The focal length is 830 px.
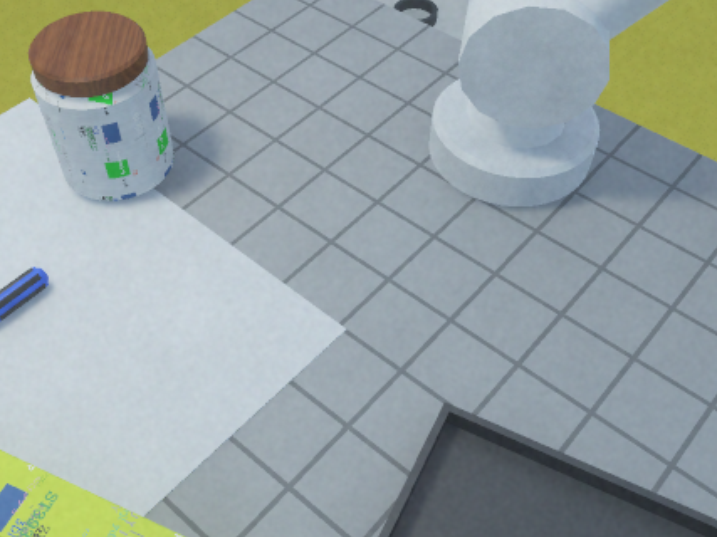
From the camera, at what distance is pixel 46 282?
50.9 centimetres

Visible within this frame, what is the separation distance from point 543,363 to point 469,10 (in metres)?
0.22

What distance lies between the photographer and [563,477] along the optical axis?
1.458ft

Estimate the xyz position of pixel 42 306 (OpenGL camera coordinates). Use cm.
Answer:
(-19.8, -2.4, -50.8)

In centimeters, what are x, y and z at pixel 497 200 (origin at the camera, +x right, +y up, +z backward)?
(9.4, 4.6, -56.6)

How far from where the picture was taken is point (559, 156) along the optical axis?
55.4 centimetres

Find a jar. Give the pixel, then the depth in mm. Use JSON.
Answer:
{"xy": [103, 104], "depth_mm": 498}

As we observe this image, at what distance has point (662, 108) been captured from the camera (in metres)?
1.66

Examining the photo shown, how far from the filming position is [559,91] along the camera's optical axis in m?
0.50

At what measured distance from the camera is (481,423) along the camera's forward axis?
44.9 cm

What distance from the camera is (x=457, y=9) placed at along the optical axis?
1.84 metres

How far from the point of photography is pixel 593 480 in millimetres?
437
